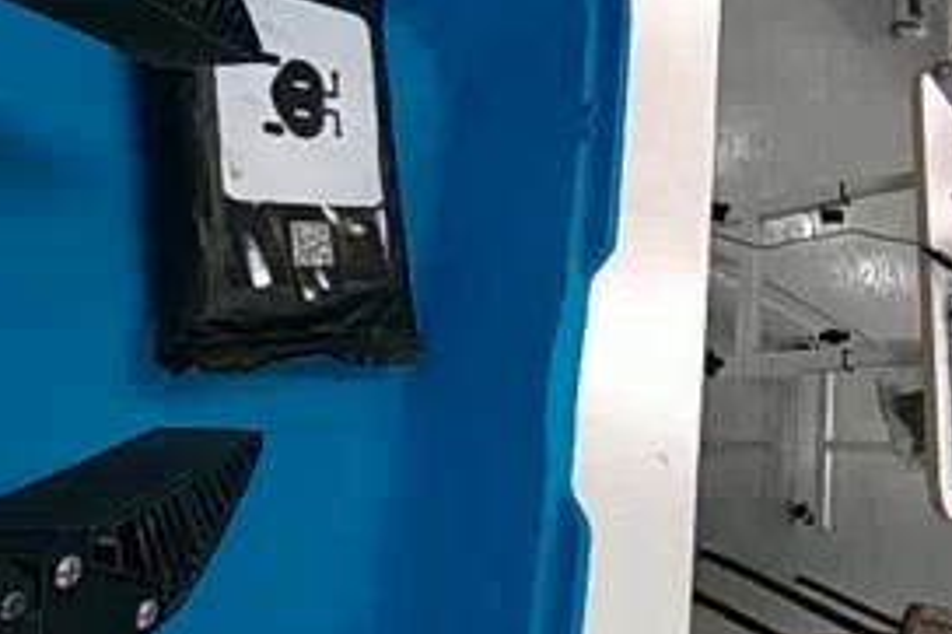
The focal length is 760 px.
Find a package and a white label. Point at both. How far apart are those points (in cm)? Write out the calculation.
Package: pixel (285, 278), depth ≈ 22.3 cm
White label: pixel (299, 131), depth ≈ 23.4 cm
Difference in the image plane ≈ 4.5 cm
Depth difference = 23.4 − 22.3 = 1.1 cm
Straight-line distance = √(difference in the image plane² + depth difference²) = √(4.5² + 1.1²) = 4.6 cm
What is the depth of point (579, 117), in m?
0.276
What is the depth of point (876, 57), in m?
3.013
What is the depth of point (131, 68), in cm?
22.3
